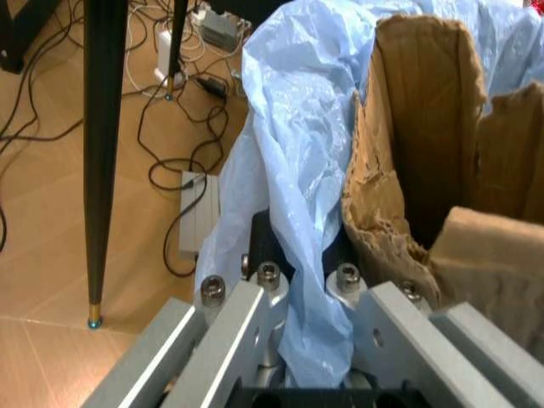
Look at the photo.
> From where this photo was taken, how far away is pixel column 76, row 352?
Roughly 69.2 cm
